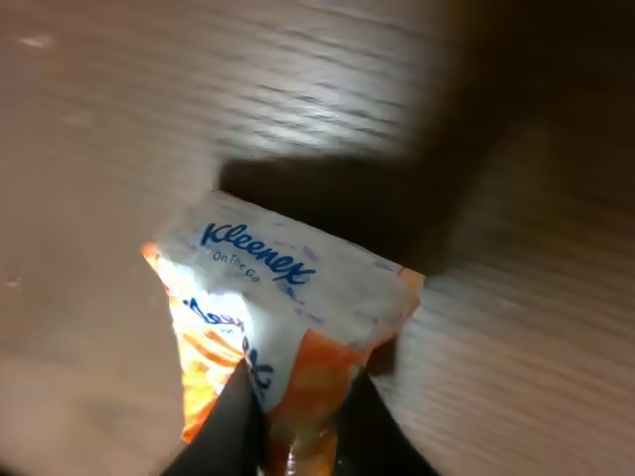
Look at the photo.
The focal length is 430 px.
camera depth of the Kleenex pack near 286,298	2.9 inches.
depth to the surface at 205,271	3.1 inches.
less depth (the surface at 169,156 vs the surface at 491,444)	The surface at 169,156.
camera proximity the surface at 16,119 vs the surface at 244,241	The surface at 244,241.
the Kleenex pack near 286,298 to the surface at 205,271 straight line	0.7 inches.
